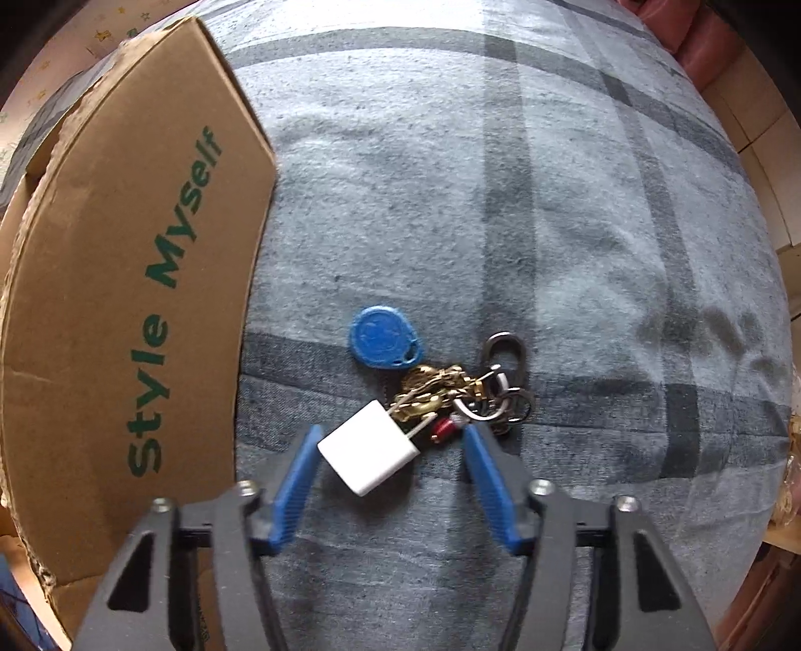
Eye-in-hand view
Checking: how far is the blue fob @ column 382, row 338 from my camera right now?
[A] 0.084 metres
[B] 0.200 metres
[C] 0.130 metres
C
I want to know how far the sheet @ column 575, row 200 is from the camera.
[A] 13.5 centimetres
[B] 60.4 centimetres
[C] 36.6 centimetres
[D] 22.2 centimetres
A
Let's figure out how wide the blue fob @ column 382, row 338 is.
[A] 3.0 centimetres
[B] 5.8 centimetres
A
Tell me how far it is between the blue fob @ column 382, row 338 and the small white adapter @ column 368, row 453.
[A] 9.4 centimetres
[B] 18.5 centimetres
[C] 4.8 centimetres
C
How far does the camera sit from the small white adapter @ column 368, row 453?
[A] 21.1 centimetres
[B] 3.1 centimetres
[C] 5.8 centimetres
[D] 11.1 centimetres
D
